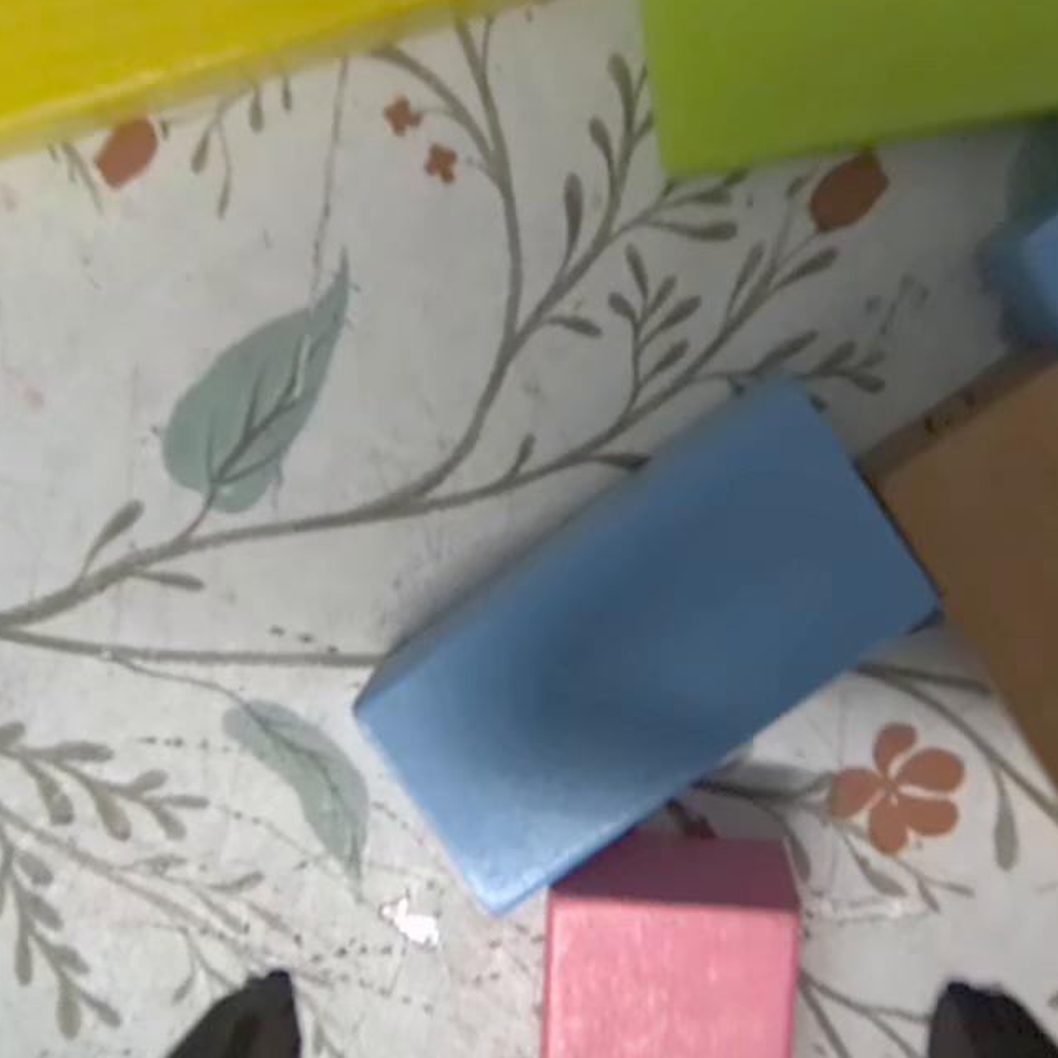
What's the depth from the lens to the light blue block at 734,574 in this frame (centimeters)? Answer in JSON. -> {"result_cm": 12.0}
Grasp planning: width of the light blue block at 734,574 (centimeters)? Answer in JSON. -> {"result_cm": 3.0}
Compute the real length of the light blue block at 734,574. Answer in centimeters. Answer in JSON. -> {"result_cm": 6.0}
